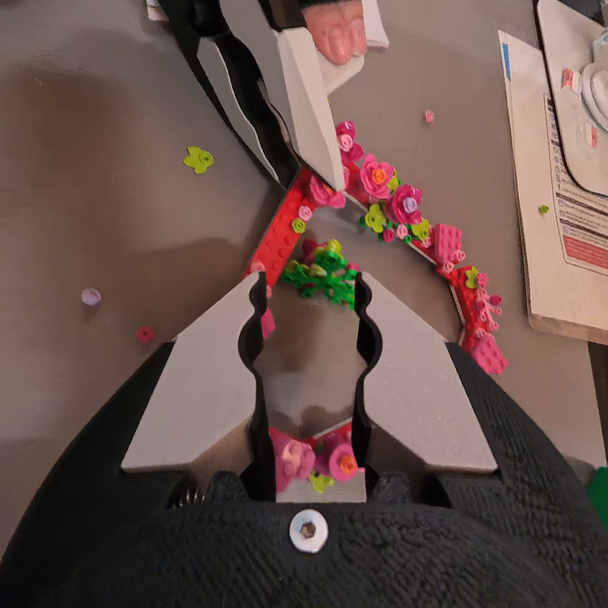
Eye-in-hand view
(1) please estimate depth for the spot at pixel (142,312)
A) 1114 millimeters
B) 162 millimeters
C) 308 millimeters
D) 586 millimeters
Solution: B) 162 millimeters
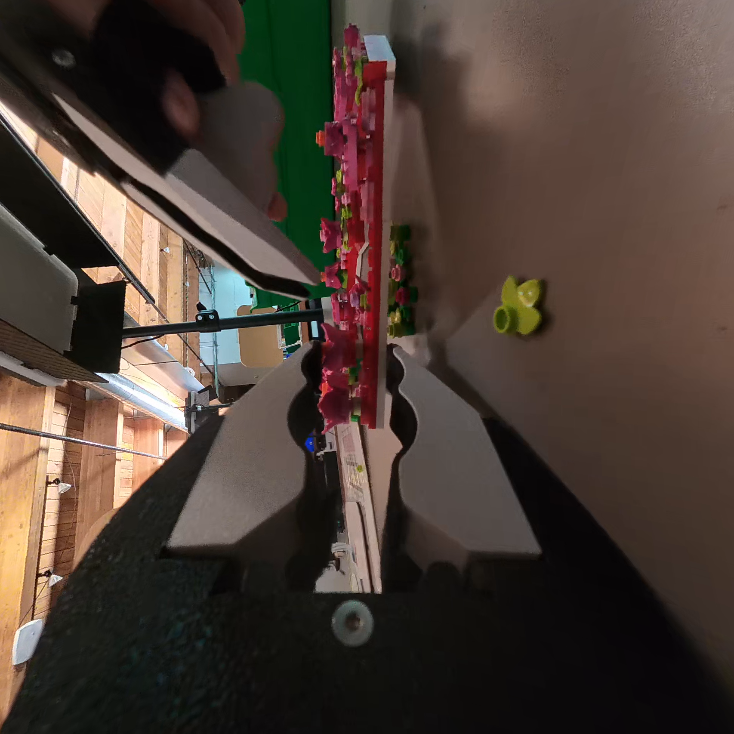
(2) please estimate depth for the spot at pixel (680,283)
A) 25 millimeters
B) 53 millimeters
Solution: B) 53 millimeters
